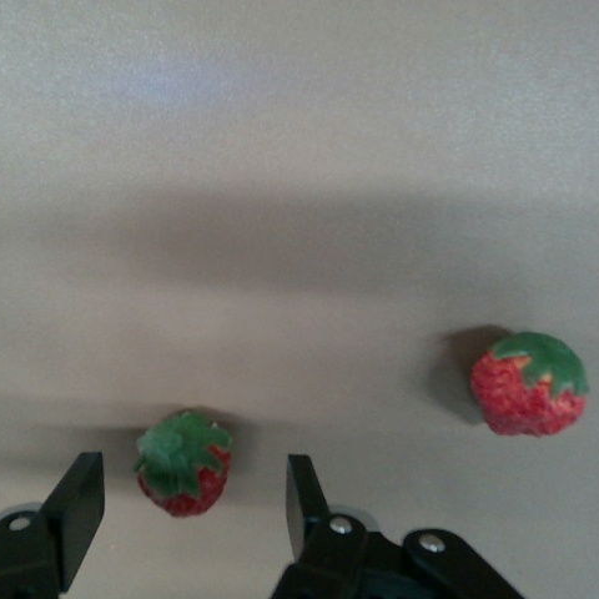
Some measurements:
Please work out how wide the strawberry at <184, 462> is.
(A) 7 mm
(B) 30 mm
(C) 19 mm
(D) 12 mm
B

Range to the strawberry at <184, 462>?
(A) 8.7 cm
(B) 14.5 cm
B

